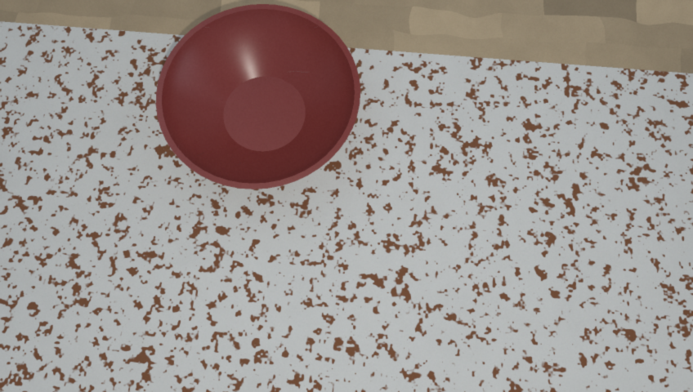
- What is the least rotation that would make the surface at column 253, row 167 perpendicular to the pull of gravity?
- 39°.
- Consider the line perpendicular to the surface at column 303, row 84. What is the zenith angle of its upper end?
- 35°.
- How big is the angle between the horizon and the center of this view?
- 72°.
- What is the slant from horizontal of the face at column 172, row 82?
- 53°.
